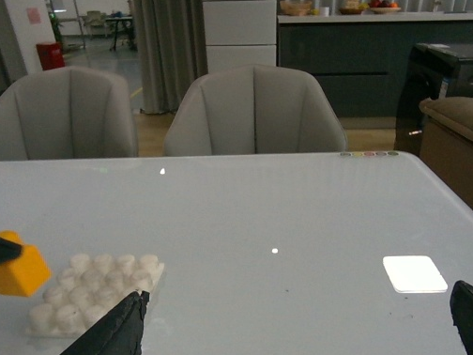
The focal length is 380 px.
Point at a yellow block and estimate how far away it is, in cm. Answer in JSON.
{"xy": [11, 273], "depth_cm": 33.9}
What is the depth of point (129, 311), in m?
0.093
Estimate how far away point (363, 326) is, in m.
0.435
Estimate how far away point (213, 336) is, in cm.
42.5
